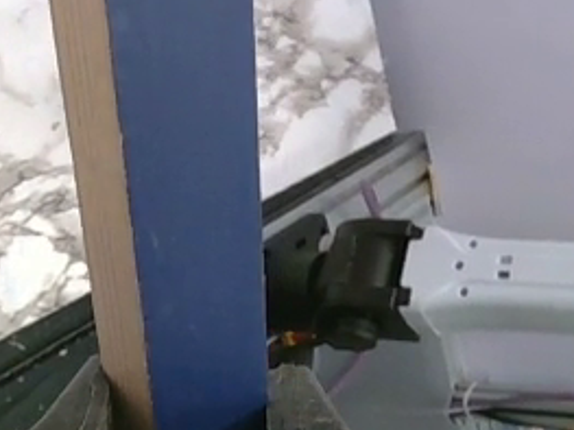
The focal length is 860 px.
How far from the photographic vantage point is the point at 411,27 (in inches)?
34.02

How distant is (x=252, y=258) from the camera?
116 millimetres

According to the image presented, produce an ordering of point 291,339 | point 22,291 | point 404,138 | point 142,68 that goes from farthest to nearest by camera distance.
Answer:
point 404,138
point 291,339
point 22,291
point 142,68

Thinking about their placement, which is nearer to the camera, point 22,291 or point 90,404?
point 90,404

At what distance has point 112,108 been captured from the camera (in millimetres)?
99

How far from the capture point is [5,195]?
0.501m

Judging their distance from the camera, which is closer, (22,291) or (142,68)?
(142,68)

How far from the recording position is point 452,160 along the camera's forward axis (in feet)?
2.939

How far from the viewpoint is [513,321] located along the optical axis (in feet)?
1.780

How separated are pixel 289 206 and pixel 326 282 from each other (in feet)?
0.458

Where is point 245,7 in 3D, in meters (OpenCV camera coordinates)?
(-0.005, -0.025, 0.104)

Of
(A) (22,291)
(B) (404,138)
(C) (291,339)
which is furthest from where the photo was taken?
(B) (404,138)

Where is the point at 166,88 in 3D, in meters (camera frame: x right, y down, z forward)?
(-0.014, -0.015, 0.101)

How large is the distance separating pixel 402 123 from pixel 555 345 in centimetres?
27.6

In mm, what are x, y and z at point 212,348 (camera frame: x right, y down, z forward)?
(-10, 18, 116)

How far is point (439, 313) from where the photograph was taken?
0.558 m

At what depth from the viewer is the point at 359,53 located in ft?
2.718

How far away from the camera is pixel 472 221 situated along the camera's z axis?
90.9 cm

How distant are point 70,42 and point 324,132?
2.216 ft

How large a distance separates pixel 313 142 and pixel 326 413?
65.4 centimetres

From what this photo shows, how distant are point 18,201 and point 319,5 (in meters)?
0.377

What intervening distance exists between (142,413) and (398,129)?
79.6cm

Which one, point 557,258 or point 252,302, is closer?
point 252,302
